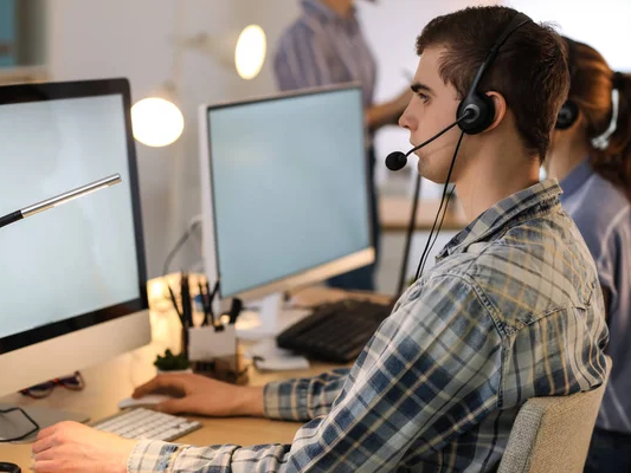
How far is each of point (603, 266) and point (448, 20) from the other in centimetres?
77

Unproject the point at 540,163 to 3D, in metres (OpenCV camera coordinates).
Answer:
(0.29, -0.09, 1.16)

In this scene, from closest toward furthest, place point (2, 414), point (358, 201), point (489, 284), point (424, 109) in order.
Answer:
point (489, 284) < point (424, 109) < point (2, 414) < point (358, 201)

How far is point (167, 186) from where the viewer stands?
427 centimetres

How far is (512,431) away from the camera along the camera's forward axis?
3.17ft

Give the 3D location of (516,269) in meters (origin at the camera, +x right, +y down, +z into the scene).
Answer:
(0.22, 0.04, 1.01)

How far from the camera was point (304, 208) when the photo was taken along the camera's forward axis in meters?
1.90

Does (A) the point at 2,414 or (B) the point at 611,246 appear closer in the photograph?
(A) the point at 2,414

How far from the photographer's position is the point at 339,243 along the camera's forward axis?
6.65 ft

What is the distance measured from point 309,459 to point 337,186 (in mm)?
1039

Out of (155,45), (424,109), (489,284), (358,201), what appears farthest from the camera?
(155,45)

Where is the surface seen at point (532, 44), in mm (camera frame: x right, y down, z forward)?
(262, -233, 1106)

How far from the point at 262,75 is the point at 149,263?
4.77 feet

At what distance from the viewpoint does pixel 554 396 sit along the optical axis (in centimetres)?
100

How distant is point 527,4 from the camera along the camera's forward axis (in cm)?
438

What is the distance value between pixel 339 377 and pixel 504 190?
457mm

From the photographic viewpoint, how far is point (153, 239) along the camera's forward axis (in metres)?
4.12

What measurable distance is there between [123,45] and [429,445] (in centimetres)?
325

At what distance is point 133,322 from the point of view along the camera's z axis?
4.84ft

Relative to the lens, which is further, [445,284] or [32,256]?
[32,256]

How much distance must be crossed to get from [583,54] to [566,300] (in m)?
0.90

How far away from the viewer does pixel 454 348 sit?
96 centimetres

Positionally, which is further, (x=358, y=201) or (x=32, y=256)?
(x=358, y=201)
